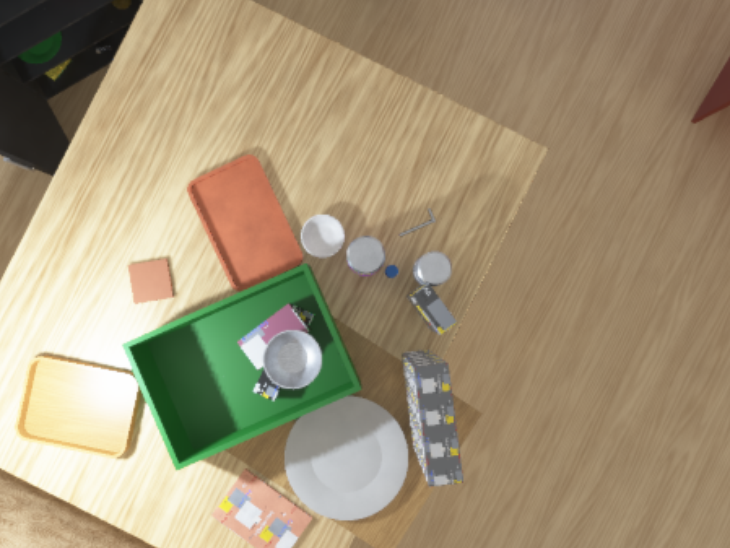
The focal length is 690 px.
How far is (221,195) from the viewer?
4.651 ft

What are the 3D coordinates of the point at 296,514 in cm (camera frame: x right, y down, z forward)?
(-14.0, 49.0, 139.0)

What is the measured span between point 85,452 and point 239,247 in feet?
1.687

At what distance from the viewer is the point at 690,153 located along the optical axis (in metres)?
2.229

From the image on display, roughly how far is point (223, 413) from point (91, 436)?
27.4 cm

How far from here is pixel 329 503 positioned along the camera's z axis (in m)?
1.388

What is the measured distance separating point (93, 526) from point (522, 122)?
1.703m

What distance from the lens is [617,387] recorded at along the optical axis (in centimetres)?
219.8

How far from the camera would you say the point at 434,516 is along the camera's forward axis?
217.6 centimetres

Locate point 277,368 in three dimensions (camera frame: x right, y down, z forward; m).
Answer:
(-0.171, 0.183, 1.326)

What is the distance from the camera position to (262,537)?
54.61 inches

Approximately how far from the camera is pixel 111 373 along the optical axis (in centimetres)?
137.3

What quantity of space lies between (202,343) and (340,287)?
12.06 inches

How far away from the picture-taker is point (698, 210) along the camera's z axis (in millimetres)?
2222

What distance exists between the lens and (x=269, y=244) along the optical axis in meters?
1.415

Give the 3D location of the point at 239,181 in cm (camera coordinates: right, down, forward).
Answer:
(-25.9, -19.1, 141.9)
